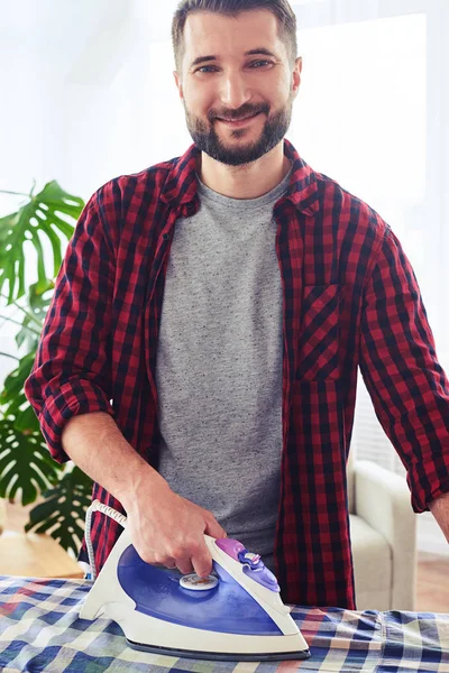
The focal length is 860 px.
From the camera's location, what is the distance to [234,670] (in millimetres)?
983

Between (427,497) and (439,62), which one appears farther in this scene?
(439,62)

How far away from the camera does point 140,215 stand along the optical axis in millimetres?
1359

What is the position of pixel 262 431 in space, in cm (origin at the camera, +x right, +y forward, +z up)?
(6, 130, -14)

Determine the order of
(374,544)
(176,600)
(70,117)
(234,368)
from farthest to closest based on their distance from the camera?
1. (70,117)
2. (374,544)
3. (234,368)
4. (176,600)

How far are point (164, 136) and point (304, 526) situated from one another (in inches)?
117

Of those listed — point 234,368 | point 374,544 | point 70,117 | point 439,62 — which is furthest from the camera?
point 70,117

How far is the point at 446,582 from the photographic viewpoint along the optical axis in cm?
337

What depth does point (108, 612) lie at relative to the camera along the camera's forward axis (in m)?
1.07

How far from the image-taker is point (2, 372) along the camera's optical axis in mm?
4246

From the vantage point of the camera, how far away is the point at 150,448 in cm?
133

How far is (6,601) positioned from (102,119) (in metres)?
3.38

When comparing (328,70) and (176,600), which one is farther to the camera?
(328,70)

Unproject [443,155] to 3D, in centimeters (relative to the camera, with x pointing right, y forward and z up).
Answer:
(85, 331, 70)

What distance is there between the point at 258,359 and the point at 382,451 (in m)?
2.46

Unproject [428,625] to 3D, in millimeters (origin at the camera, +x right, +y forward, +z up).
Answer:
(257, 1083, -365)

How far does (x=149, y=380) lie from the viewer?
4.30 feet

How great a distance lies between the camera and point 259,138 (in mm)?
1285

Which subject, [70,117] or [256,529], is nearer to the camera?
[256,529]

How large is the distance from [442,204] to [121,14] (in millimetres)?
1882

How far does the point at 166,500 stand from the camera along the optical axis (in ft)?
3.49

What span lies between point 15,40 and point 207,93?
125 inches

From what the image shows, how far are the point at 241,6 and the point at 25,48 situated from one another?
316 centimetres
